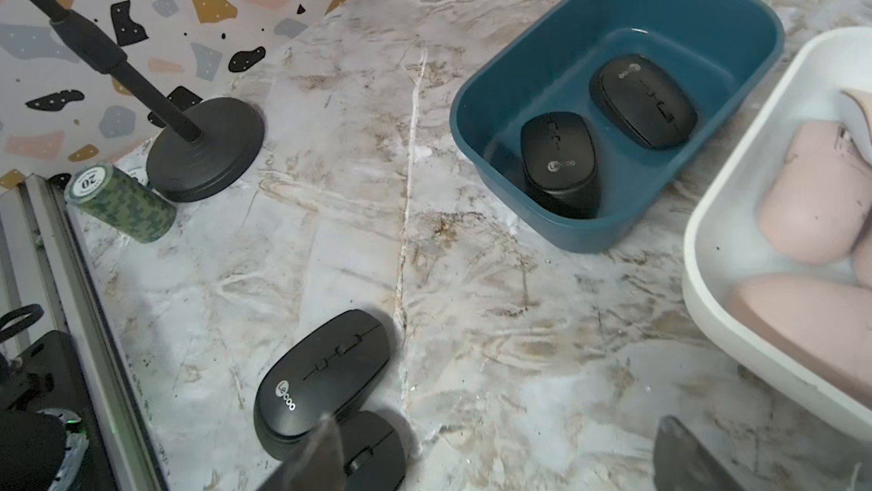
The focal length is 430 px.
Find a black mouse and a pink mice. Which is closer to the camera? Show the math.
Black mouse: pixel (641, 100), depth ~ 34.4 cm
Pink mice: pixel (814, 208), depth ~ 27.5 cm
Comparison: 27.5 < 34.4
Closer to the camera: pink mice
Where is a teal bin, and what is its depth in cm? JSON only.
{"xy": [654, 10], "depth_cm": 39.6}
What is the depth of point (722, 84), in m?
0.37
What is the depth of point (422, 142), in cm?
39.8
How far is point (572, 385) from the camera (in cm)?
27.7
